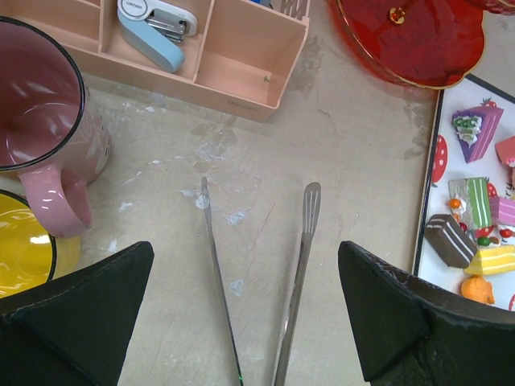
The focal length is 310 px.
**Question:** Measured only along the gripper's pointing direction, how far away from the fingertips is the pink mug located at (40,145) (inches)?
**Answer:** 5.3 inches

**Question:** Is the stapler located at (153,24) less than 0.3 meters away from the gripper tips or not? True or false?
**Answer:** true

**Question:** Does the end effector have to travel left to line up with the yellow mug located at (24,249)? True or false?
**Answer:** true

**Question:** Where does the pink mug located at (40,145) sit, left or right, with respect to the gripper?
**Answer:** left

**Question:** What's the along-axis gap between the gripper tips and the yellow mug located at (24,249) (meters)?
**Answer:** 0.059 meters

